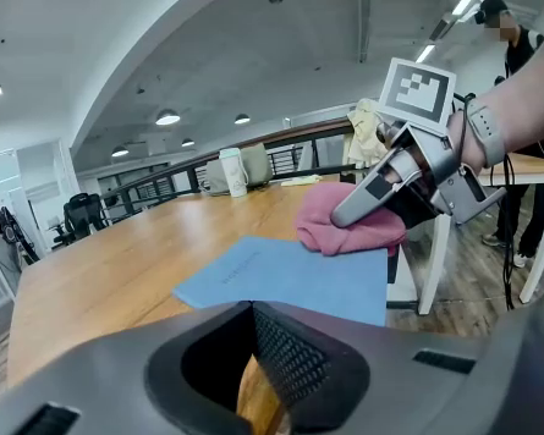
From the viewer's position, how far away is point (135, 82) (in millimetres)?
2714

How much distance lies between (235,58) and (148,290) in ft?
15.40

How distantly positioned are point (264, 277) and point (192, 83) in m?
5.22

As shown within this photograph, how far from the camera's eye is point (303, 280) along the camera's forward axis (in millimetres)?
183

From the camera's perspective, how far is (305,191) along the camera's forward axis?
23.16 inches

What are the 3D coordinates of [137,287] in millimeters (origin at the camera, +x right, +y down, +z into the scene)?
(-201, 109, 228)

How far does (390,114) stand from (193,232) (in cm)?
42.6

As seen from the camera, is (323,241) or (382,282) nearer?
(382,282)

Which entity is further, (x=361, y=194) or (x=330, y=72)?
(x=330, y=72)

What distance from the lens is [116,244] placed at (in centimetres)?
43.5

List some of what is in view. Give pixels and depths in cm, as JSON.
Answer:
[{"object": "book", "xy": [283, 271], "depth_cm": 20.2}]

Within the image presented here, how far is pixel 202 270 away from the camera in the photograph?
0.745ft

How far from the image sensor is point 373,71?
13.536ft

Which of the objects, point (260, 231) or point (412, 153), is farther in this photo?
point (260, 231)

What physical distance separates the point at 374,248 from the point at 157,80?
488.7 centimetres

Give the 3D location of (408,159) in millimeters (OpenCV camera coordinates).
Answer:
(134, -55, 154)

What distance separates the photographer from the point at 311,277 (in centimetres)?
18.5

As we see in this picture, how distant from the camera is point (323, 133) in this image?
80.6cm
